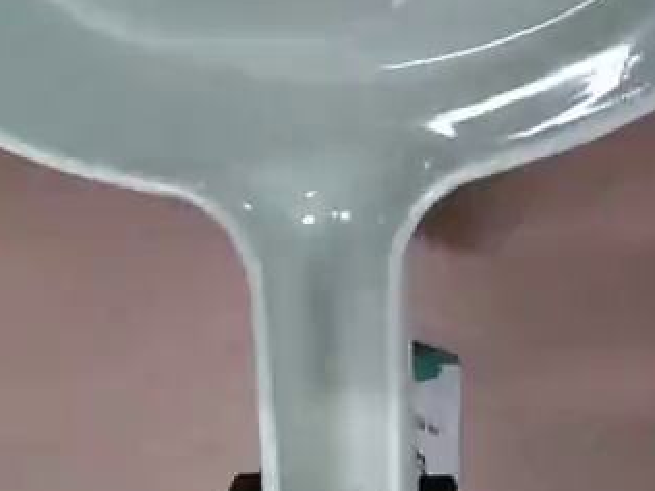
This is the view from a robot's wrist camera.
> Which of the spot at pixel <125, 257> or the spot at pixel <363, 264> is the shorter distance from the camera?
the spot at pixel <363, 264>
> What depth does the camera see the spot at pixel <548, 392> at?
0.256 m
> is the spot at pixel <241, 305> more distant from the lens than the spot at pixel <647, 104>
yes
